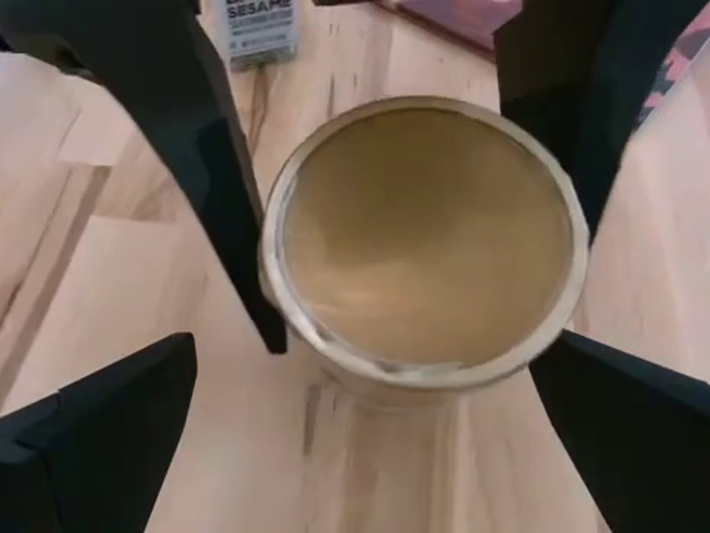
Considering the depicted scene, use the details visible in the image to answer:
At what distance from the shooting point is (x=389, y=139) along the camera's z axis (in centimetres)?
9.5

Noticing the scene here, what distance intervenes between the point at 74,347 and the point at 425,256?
6.38 inches

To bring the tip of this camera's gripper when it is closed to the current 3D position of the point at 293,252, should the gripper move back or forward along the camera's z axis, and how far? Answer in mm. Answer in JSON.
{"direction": "back", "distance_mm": 20}

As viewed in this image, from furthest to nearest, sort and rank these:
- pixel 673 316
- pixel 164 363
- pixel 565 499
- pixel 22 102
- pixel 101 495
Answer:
pixel 22 102, pixel 673 316, pixel 565 499, pixel 164 363, pixel 101 495

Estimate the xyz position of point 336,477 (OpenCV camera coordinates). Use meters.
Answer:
(-0.007, 0.076, 0.171)

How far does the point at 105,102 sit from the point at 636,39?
0.854ft

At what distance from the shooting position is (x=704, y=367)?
0.202m

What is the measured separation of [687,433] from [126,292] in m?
0.197

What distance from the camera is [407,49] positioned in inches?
11.59

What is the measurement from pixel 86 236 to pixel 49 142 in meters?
0.069

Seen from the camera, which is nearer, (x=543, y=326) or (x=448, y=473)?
(x=543, y=326)

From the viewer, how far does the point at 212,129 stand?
85 millimetres

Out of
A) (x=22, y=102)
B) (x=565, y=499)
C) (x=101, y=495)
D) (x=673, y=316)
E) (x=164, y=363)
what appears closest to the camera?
(x=101, y=495)

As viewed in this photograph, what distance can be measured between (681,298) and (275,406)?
0.180 metres

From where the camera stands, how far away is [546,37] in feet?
0.350

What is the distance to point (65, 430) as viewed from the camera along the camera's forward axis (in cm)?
6.0

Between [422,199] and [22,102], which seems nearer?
[422,199]

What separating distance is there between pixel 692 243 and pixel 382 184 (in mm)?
203

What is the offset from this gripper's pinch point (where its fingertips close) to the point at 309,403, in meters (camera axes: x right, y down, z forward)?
(-0.019, 0.033, 0.074)

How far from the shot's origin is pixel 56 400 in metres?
0.068

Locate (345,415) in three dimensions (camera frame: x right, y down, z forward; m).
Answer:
(-0.004, 0.057, 0.182)

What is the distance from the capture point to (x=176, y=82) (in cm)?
7.9

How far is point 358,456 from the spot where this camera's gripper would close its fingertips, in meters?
0.082

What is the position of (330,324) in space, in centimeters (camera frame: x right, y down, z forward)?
(-0.5, 1.0, 8.6)

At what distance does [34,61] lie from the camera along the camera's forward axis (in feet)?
0.900

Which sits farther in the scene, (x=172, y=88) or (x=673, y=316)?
(x=673, y=316)

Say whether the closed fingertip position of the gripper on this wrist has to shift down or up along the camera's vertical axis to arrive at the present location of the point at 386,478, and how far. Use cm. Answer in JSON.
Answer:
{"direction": "down", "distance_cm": 5.6}
